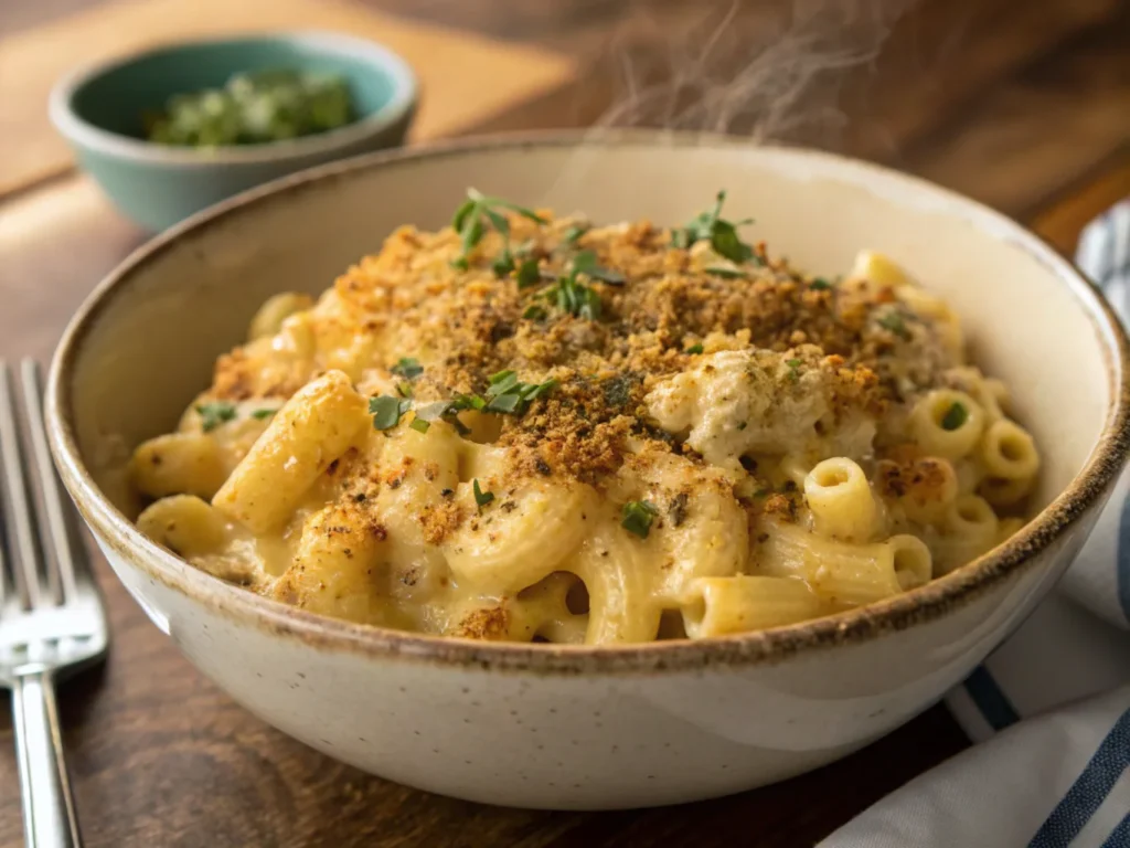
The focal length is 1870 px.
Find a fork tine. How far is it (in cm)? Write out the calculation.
Pixel: (48, 491)
Edge pixels: (28, 361), (65, 601)
Size in the image = √((65 − 28)² + (601 − 361)²) = 243 px
Physical size ≈ 4.1 cm
Distance = focal length × physical size ÷ size in the image = 1870 × 4.1 ÷ 243 = 31.6 cm
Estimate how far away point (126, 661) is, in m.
0.30
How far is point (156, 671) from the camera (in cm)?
29.5
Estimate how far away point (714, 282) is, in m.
0.30
